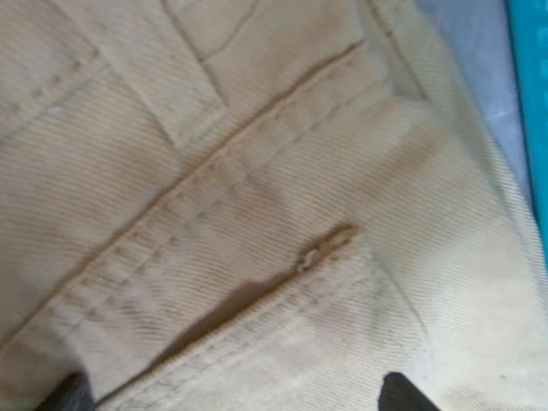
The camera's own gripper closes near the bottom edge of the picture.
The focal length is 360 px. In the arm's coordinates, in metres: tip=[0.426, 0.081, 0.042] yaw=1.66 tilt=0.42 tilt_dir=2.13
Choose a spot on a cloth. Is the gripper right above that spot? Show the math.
Cloth: pixel (116, 145)
Where the gripper would land: (228, 370)
Offset right in the picture ≈ -0.025 m
Offset up in the picture ≈ 0.061 m
Picture right, in the arm's axes = (cos(yaw), sin(yaw)) = (cos(1.66), sin(1.66)) = (-0.089, 0.996)
Picture up, in the arm's axes = (-sin(yaw), cos(yaw)) = (-0.996, -0.089)
Move = offset right × picture right + offset up × picture up = -0.025 × (-0.089, 0.996) + 0.061 × (-0.996, -0.089) = (-0.059, -0.030) m
Goal = tip + move = (0.426, 0.081) + (-0.059, -0.030) = (0.367, 0.051) m
Distance to move = √((-0.059)² + (-0.030)²) = 0.066 m
Lined up (within 0.02 m)? 0.066 ≥ 0.02, so no
